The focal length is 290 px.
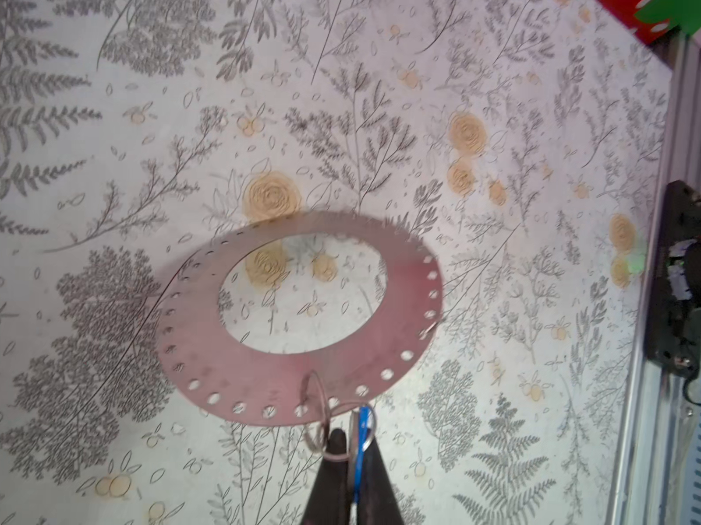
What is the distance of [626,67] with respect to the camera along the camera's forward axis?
35.2cm

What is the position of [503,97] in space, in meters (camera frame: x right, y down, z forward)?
(0.147, -0.148, 0.287)

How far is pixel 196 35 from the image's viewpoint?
0.21m

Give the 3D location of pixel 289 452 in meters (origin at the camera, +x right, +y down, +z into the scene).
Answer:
(-0.040, 0.116, 0.187)

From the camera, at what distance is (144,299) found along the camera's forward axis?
17.8cm

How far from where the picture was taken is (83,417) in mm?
160

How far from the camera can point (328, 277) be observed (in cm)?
21.2

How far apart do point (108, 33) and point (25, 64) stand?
4.8cm

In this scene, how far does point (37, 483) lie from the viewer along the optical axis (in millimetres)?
151

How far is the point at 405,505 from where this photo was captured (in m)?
0.20

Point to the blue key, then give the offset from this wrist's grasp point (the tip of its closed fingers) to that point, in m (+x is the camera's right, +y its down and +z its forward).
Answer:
[361, 436], offset (0.003, -0.007, -0.008)

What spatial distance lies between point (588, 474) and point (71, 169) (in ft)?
1.48

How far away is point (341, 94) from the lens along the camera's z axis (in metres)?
0.24

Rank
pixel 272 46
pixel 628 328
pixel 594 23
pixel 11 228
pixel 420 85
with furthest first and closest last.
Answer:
pixel 594 23
pixel 628 328
pixel 420 85
pixel 272 46
pixel 11 228

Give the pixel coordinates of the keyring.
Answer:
[325,422]

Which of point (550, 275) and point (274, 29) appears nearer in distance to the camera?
point (274, 29)

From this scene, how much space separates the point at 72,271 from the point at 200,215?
74 mm

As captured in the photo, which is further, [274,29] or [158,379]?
[274,29]

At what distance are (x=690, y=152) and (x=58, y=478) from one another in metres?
0.66
